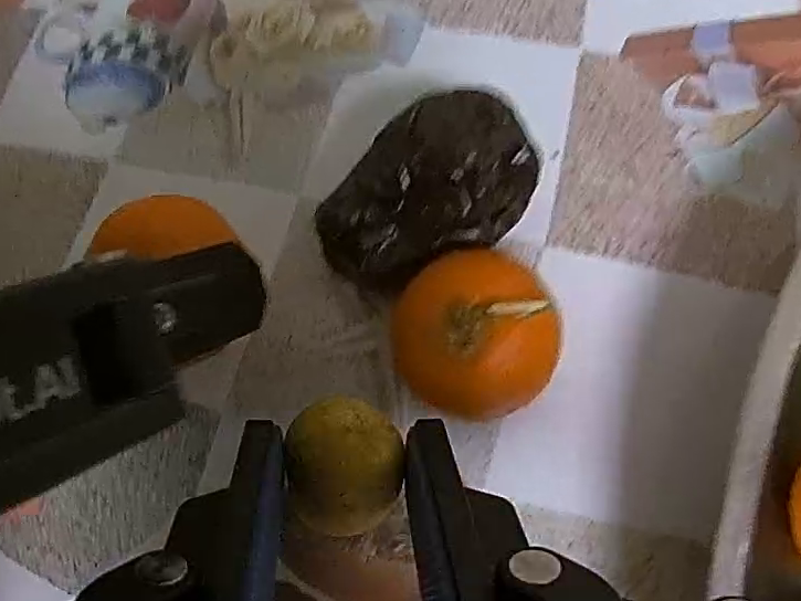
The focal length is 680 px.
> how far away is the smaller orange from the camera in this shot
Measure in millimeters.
129
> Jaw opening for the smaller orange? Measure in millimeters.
35
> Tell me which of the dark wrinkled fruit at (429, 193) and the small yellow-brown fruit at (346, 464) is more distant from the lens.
dark wrinkled fruit
